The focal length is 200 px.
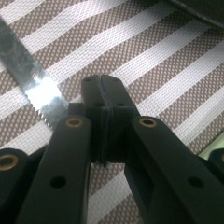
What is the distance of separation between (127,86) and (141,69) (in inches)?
0.55

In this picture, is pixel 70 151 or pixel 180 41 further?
pixel 180 41

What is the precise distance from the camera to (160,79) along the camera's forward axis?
122 millimetres

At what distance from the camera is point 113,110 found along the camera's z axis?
3.21 inches

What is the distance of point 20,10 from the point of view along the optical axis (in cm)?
11.0

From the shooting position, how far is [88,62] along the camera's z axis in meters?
0.11

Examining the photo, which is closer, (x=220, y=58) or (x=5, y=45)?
(x=5, y=45)

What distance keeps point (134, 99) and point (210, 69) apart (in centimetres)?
5.5

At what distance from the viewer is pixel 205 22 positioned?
11.2 cm

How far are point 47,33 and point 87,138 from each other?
7.5 cm

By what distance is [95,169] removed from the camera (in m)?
0.10

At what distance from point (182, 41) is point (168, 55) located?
0.01 m

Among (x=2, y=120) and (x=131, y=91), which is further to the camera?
(x=131, y=91)

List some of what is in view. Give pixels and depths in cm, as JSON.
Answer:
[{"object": "knife", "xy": [14, 60], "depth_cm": 10.2}]

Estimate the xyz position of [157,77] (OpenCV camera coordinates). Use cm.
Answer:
(2.6, -2.0, 12.2)

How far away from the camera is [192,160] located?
2.51 inches

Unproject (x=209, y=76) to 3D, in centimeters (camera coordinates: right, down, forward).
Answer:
(5.9, -2.2, 13.2)

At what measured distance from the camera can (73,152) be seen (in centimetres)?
6.2
